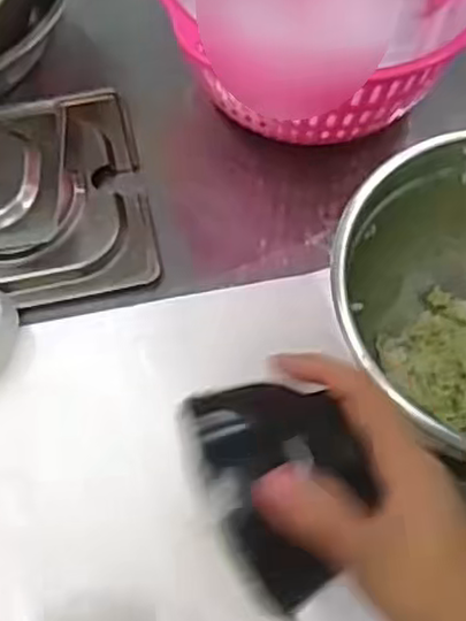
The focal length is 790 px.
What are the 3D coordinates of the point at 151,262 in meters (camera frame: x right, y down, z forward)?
(-0.054, -0.031, 0.523)

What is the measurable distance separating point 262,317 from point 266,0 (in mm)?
237

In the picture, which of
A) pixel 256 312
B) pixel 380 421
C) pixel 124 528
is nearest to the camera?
pixel 380 421

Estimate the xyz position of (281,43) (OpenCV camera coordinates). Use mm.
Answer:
(35, -194, 586)

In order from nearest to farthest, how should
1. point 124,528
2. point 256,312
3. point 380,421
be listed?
point 380,421, point 124,528, point 256,312

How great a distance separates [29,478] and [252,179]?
0.267 m

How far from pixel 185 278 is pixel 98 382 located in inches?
3.58

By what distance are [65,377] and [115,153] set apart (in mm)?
168

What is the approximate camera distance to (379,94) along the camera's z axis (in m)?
0.472

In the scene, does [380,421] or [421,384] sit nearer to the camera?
[380,421]

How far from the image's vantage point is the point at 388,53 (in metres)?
0.577

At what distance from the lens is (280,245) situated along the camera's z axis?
527 mm

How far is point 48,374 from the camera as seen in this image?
1.597 feet

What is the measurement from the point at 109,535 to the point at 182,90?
0.337 m

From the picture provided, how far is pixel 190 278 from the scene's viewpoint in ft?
1.716

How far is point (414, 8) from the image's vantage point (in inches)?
22.29

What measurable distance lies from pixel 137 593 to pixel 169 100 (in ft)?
1.171

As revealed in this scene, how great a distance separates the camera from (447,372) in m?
0.476

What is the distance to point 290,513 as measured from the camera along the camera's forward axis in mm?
279

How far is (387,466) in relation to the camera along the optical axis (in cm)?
30.7

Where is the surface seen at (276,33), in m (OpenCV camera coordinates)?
(0.032, -0.200, 0.585)

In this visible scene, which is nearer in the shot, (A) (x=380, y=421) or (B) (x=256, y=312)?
(A) (x=380, y=421)
